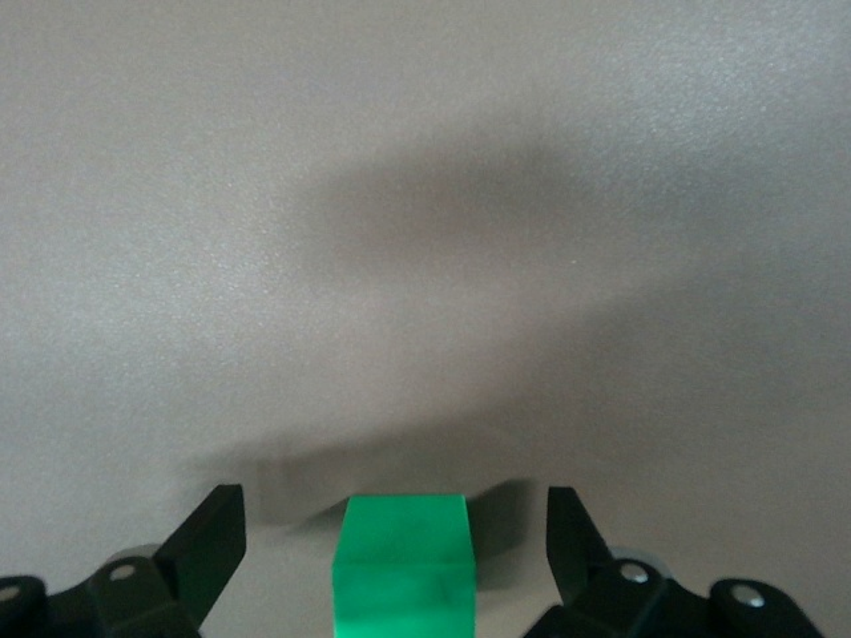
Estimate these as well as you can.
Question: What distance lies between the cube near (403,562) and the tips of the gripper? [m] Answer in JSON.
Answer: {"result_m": 0.039}

